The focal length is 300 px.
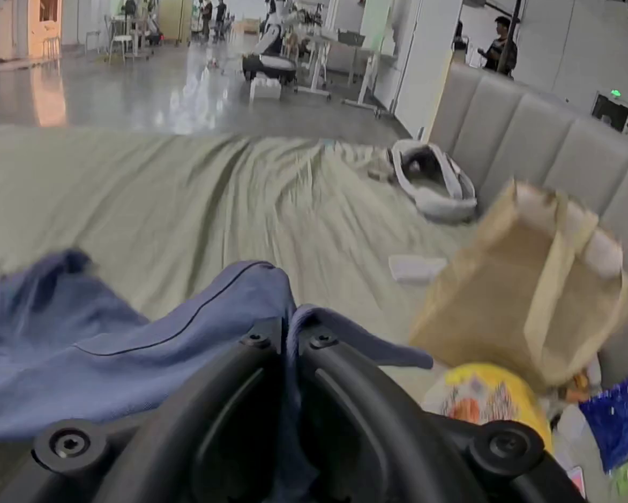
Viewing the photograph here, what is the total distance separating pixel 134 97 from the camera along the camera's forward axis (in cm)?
252.1

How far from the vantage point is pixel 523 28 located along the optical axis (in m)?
4.867

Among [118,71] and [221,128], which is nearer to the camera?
[221,128]

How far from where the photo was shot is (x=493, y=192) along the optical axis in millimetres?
661

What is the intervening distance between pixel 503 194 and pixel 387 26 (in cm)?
360.3

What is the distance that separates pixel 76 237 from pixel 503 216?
0.592 meters

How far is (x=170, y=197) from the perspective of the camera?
545 millimetres

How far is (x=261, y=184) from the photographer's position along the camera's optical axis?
65.1cm

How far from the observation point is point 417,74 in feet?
8.324

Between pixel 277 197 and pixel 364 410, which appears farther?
pixel 277 197

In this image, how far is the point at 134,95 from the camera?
8.419 ft

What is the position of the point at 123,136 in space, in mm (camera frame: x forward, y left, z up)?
(700, 535, 306)

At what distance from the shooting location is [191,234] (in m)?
0.481

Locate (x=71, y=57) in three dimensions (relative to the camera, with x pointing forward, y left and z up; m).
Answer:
(3.778, 4.737, 3.578)

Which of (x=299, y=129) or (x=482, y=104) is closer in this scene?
(x=482, y=104)

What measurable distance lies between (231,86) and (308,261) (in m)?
3.532

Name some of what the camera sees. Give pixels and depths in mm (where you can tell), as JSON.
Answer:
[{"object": "shirt", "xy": [42, 334]}, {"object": "brown paper bag", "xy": [535, 274], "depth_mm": 255}, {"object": "padded headboard", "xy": [608, 174]}]

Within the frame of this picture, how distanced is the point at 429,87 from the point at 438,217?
7.313 feet
